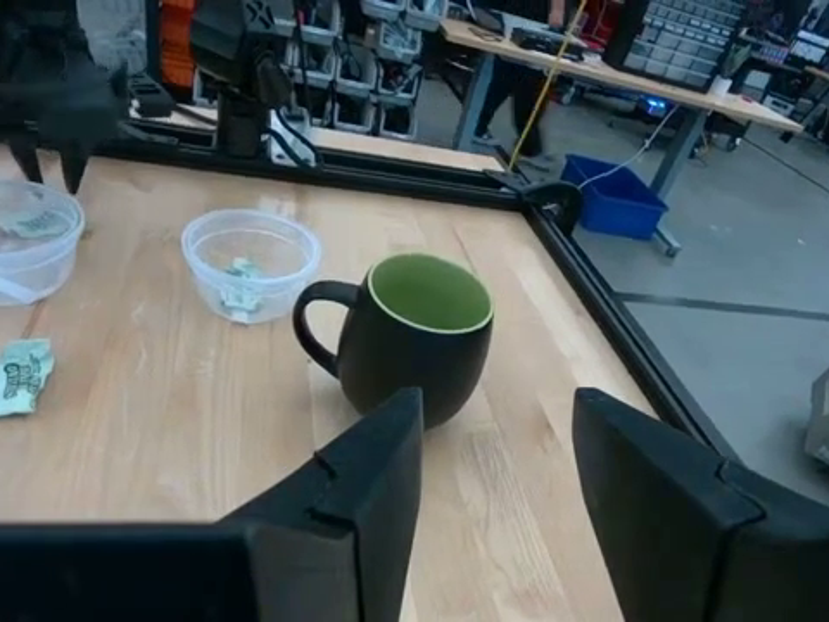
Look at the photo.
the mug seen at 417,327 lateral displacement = 0.025 m to the left
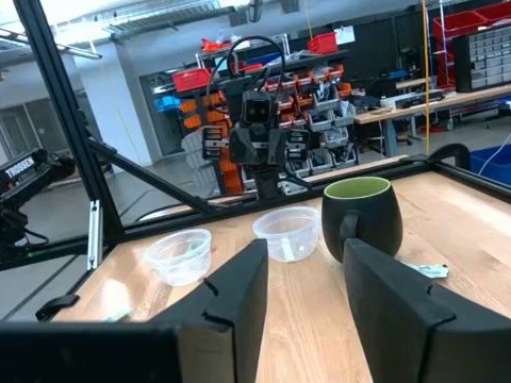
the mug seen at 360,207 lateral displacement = 0.086 m to the right
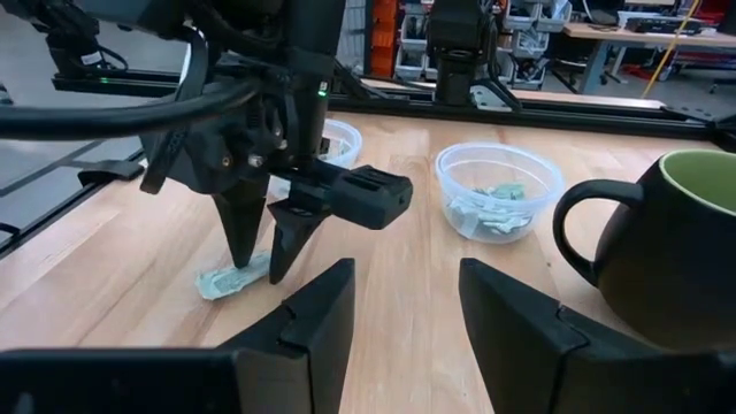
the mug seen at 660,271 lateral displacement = 0.150 m to the right
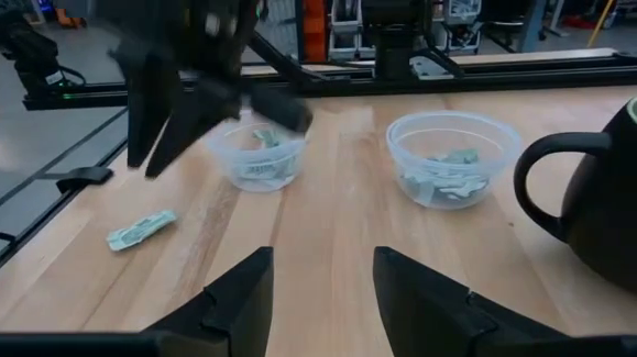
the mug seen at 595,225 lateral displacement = 0.173 m to the right
